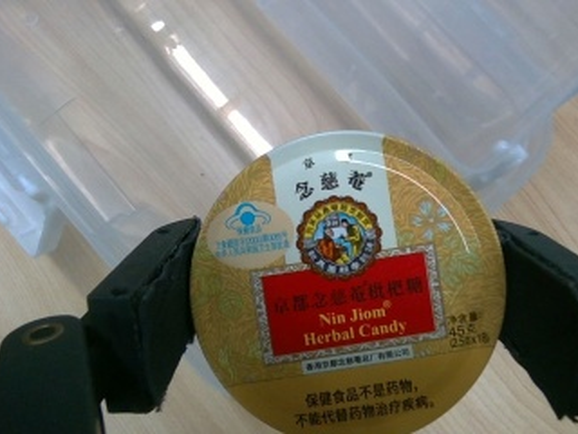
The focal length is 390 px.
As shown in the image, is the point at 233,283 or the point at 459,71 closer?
the point at 233,283

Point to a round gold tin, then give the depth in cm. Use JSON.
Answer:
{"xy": [349, 286], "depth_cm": 7.7}

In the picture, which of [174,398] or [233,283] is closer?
[233,283]

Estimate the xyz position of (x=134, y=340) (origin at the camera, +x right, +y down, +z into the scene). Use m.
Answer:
(-0.025, 0.020, 0.066)

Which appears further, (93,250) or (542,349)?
(93,250)

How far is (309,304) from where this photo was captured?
77mm

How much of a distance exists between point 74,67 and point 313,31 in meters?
0.168

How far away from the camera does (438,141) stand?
27.3 cm

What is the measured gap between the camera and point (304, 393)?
0.078 meters

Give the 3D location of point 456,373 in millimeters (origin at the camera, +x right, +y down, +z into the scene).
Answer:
(34, 32, 77)

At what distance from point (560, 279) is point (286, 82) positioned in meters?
0.240

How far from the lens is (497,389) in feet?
0.816

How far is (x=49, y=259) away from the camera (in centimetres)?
25.3

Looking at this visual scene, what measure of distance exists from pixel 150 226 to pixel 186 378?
3.86 inches

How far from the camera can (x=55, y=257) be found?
0.253 metres

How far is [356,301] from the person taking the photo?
0.252 feet

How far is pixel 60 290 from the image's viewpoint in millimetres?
251

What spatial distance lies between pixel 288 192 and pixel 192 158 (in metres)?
0.202
